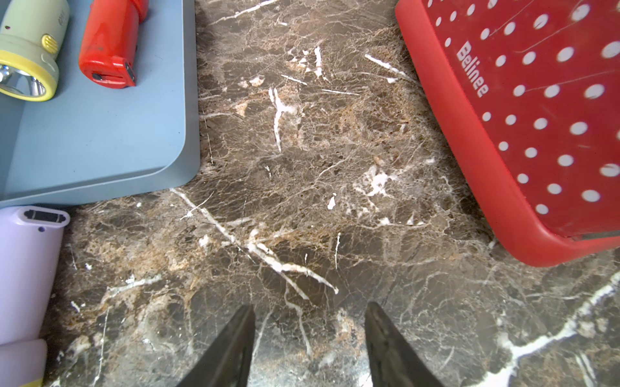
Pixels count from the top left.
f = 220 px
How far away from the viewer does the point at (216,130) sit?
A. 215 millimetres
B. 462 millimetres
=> A.
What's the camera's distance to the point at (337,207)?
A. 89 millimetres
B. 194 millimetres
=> B.
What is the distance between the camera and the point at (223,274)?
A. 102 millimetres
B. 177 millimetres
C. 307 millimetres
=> B.
